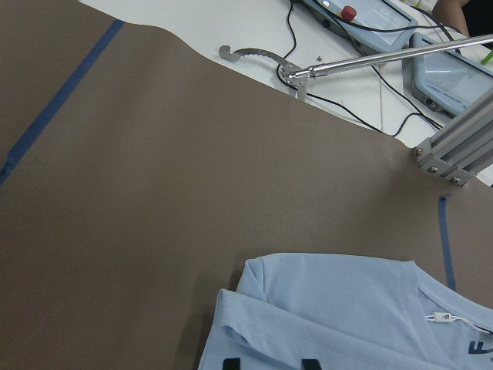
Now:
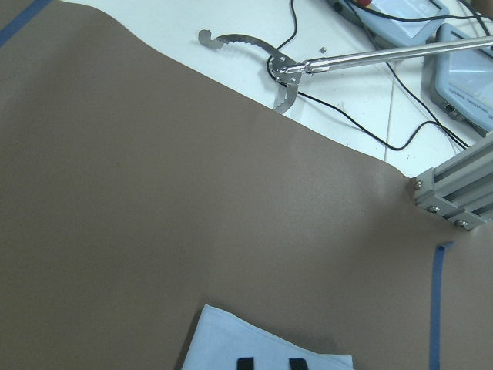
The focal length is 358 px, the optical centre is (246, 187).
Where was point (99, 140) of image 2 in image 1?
[182, 124]
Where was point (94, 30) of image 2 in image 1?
[160, 44]
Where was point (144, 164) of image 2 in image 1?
[216, 141]
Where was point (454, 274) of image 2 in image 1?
[456, 218]
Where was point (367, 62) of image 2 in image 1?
[359, 66]
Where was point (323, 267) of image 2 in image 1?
[358, 213]
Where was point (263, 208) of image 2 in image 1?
[307, 171]
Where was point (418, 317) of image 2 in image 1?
[434, 249]
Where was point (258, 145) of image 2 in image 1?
[294, 126]
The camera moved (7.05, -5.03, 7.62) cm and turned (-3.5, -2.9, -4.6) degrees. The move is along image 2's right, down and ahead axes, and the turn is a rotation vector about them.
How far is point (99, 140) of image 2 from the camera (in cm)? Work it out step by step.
Match in image 1: (182, 124)
Lens distortion: small
Without the rotation = (182, 124) rotated by (3.5, 2.9, 4.6) degrees = (206, 97)
Parallax in x = 206 − 99 = 107 px
Pixels from centre = 206 − 246 = -40 px
Depth = (focal length × move right − pixels from centre × move ahead) / parallax = (358 × 7.05 − (-40) × 7.62) / 107 = (2523.9 − (-304.8)) / 107 = 2828.7 / 107 = 26.4 cm
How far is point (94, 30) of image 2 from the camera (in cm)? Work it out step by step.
Match in image 1: (160, 44)
Lens distortion: small
Without the rotation = (160, 44) rotated by (3.5, 2.9, 4.6) degrees = (190, 14)
Parallax in x = 190 − 94 = 96 px
Pixels from centre = 190 − 246 = -56 px
Depth = (focal length × move right − pixels from centre × move ahead) / parallax = (358 × 7.05 − (-56) × 7.62) / 96 = (2523.9 − (-426.72)) / 96 = 2950.62 / 96 = 30.7 cm
